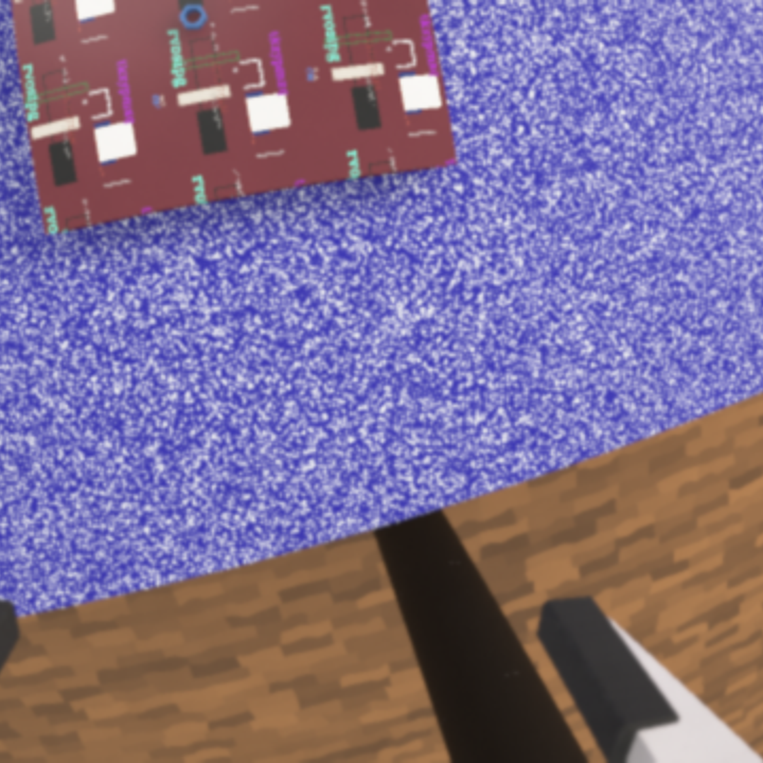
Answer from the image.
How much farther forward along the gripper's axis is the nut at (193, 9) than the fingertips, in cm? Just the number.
19.2
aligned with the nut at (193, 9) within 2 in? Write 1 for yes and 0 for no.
0
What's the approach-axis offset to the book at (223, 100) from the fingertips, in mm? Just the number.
194
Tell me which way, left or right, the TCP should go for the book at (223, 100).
left
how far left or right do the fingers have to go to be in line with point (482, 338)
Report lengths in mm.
93 to the right
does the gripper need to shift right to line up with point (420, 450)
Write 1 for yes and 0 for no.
1
